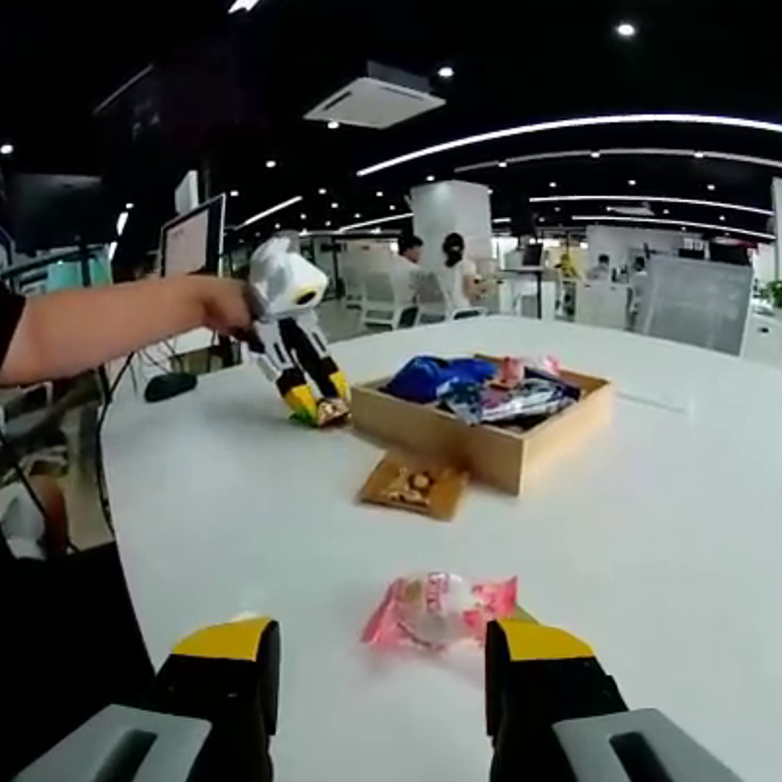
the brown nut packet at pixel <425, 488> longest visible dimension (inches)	2.8
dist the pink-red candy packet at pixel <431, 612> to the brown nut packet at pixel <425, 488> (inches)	5.2
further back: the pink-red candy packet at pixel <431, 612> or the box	box
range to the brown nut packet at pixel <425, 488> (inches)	11.5
